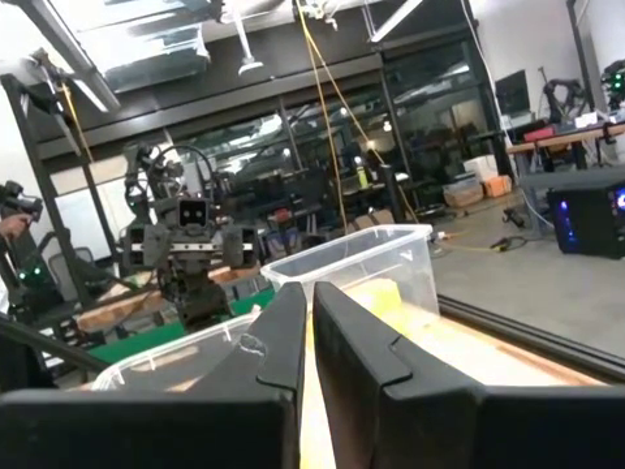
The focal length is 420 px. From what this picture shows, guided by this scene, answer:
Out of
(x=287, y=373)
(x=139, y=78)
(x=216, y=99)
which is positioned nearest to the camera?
(x=287, y=373)

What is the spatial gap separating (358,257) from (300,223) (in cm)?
394.9

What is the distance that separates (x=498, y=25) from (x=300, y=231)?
302.9 cm

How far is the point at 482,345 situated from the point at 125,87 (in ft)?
15.10

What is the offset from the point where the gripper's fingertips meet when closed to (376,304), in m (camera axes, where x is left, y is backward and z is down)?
(-0.096, -0.552, 0.089)

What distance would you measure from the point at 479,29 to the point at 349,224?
8.441ft

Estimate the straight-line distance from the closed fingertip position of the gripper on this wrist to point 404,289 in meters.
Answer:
0.59

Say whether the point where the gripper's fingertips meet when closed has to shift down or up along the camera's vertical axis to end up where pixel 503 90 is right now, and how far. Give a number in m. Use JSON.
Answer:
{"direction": "up", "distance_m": 1.344}

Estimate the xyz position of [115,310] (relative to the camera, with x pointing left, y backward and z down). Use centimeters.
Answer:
(79.5, -163.8, 30.7)

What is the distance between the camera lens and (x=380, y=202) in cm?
483.1

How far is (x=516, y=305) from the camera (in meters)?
2.62

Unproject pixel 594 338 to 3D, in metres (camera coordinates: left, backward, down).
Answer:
(-1.297, -2.059, 0.478)

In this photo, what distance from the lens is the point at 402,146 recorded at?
5006mm

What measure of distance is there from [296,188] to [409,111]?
5.426 feet

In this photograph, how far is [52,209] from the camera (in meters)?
1.84

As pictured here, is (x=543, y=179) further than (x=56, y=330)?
Yes

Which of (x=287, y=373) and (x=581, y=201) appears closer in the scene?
(x=287, y=373)

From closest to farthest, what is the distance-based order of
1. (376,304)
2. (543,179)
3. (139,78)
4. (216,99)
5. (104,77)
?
(376,304) → (543,179) → (104,77) → (139,78) → (216,99)

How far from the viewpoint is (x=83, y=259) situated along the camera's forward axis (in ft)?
6.04

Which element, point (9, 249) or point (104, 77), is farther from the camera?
point (104, 77)

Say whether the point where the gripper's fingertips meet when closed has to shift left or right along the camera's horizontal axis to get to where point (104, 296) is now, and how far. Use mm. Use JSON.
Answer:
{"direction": "left", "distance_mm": 935}

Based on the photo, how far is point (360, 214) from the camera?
15.646 feet

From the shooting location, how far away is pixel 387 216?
4.84 metres

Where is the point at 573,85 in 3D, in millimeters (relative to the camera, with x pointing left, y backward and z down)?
(-2223, -3777, -1277)

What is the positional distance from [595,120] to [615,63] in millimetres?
635

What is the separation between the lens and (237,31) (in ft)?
14.80

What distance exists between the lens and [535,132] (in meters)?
3.61
